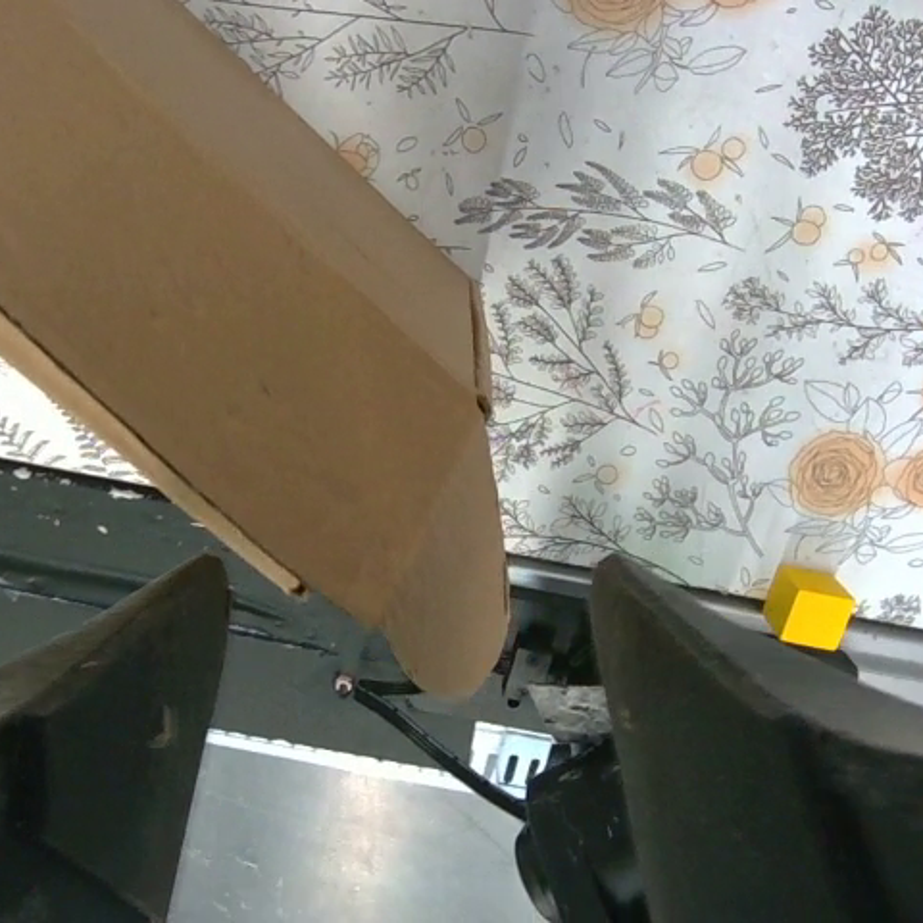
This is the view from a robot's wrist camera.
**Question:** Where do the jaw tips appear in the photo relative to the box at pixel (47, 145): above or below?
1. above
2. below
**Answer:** 2

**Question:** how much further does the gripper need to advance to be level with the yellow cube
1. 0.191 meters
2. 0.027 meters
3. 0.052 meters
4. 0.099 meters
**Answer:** 4

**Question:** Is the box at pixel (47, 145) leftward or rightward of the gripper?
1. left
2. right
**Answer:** 1

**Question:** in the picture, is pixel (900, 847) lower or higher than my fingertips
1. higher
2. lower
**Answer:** 2

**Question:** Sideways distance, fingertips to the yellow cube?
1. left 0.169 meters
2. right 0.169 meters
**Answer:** 2

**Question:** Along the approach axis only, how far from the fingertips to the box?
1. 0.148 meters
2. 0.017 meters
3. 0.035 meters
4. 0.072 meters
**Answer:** 3

